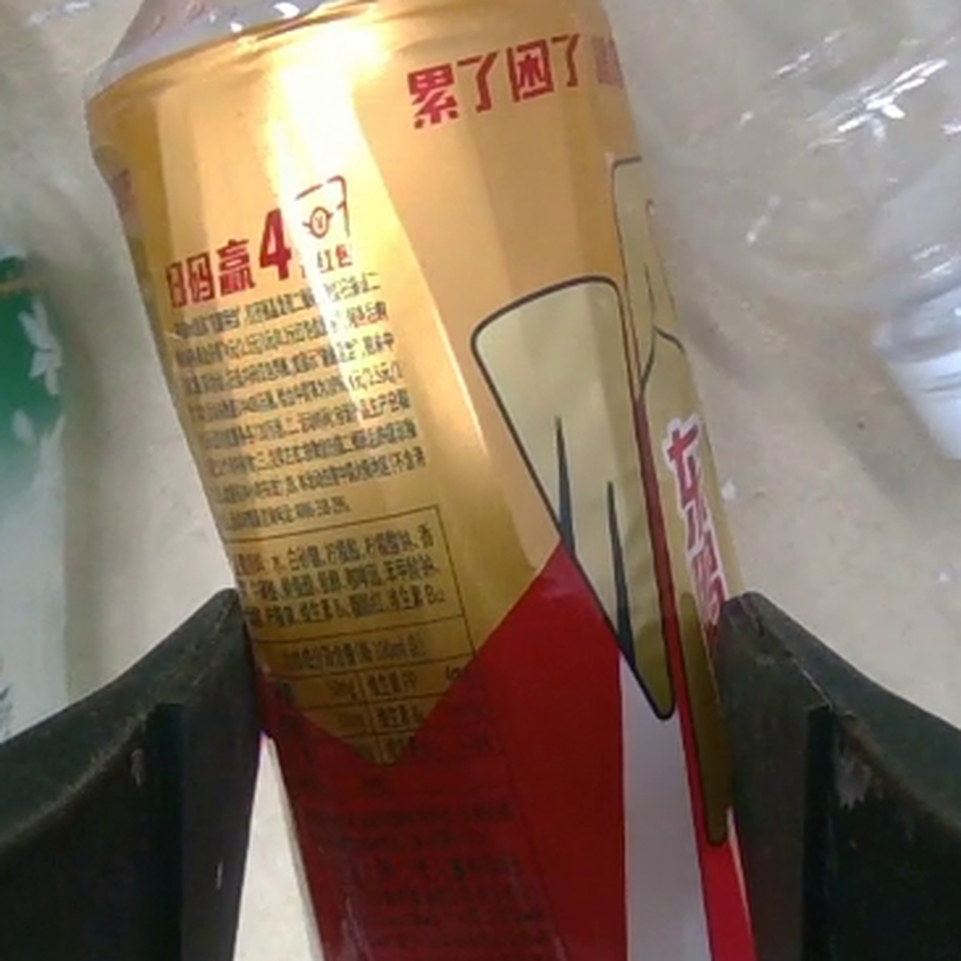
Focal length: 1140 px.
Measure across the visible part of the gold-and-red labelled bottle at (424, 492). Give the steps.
Real span ≈ 5.7 cm
Opposite edges: (224, 538), (703, 429)
Span in the image = √((703 - 224)² + (538 - 429)²) = 491 px
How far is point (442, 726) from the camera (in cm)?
12.1
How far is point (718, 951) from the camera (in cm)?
7.9
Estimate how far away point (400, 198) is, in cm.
11.5
